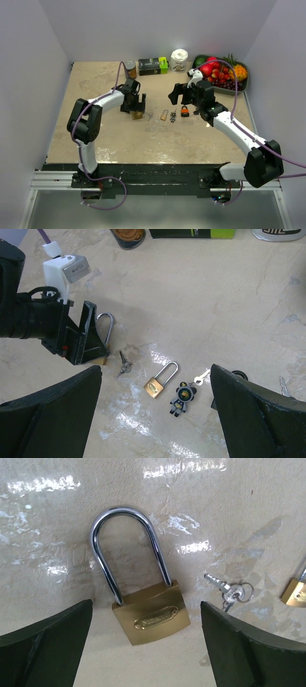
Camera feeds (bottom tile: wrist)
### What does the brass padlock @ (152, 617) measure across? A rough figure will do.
I'd estimate 5 cm.

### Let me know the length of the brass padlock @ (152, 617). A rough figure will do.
It comes to about 11 cm.

